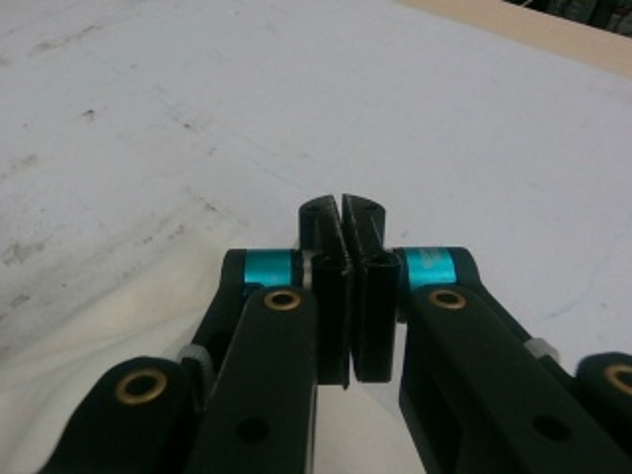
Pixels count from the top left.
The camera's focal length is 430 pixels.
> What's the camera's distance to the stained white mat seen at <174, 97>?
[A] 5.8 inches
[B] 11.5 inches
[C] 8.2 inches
B
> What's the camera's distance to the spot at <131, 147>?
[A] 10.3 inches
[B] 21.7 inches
A
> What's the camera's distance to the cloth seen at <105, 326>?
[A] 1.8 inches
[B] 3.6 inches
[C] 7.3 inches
C
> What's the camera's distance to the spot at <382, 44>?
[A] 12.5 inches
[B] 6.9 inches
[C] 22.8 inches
A
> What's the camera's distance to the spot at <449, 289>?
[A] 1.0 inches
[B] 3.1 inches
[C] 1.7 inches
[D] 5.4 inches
B
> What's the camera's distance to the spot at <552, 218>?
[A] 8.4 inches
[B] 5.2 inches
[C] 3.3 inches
A
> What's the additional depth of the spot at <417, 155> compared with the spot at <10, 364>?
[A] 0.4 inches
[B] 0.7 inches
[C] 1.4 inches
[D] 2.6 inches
D
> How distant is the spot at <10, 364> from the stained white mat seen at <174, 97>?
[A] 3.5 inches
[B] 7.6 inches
B
